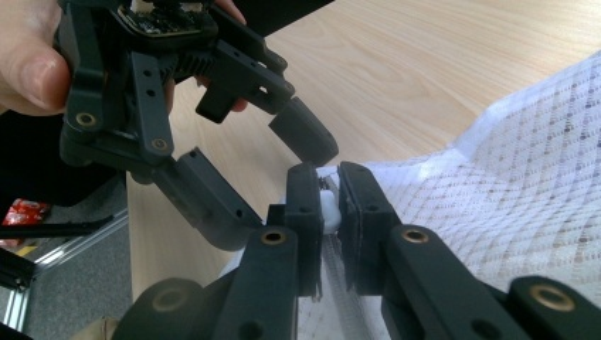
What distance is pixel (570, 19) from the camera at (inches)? Approximately 9.6in
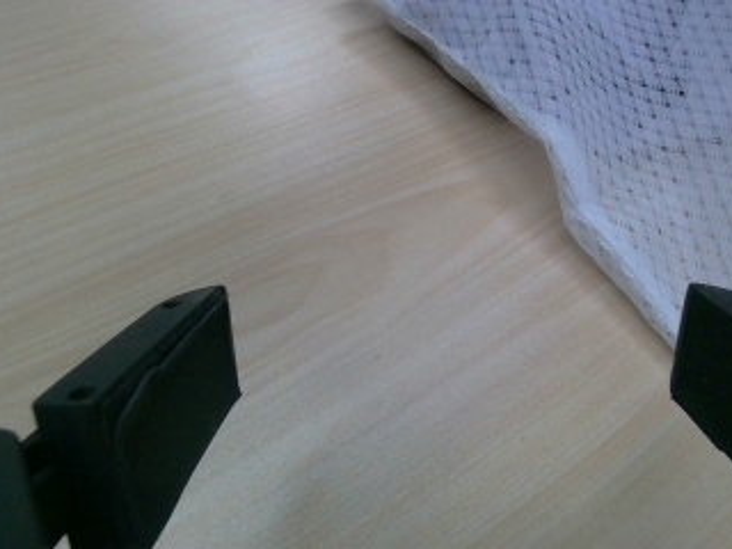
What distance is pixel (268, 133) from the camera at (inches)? Approximately 8.9in
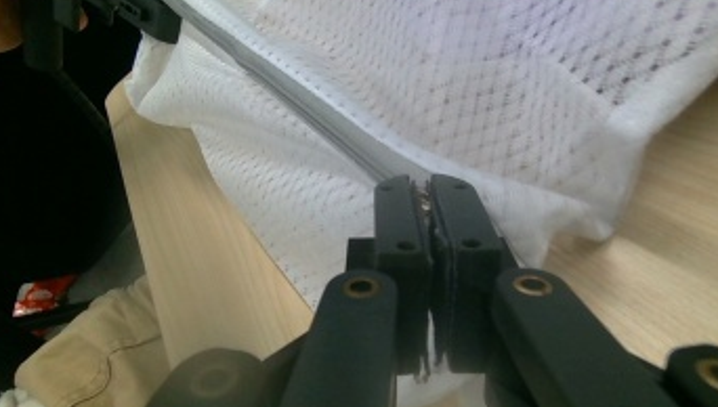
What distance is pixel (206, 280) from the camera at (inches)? Approximately 10.3in
